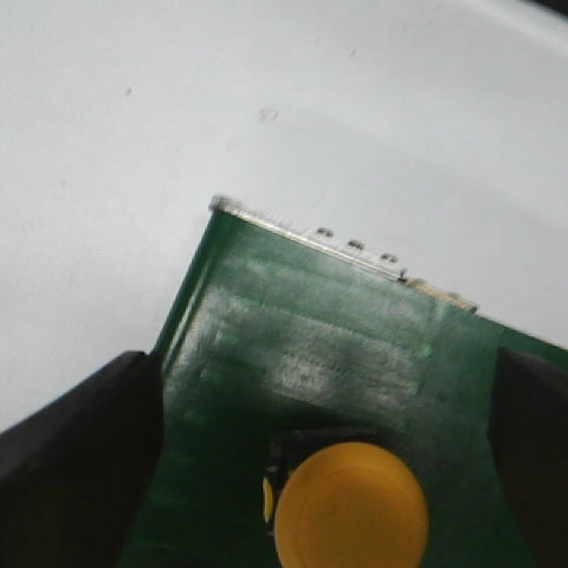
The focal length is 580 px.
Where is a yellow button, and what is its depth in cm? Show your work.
Pixel: (352, 509)
Edge pixels: (278, 505), (425, 505)
Size in the image = 425 − 278 = 147 px
Real size ≈ 3.8 cm
Depth = focal length × real size ÷ size in the image = 580 × 3.8 ÷ 147 = 15.0 cm
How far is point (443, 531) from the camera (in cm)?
21.5
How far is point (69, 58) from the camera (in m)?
0.29
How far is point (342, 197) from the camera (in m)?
0.30
